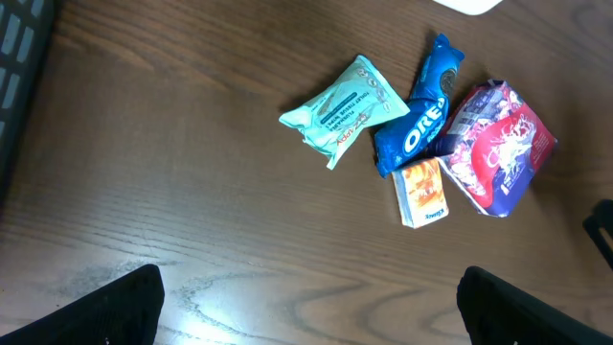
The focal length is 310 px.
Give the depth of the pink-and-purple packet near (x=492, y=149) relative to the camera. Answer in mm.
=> approx. 352 mm
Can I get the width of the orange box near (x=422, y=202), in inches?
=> approx. 2.1 in
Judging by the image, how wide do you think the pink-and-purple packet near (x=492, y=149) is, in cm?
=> approx. 12.9 cm
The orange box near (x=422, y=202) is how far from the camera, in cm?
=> approx. 36.3 cm
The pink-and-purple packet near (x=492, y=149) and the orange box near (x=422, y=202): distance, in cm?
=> approx. 9.9 cm
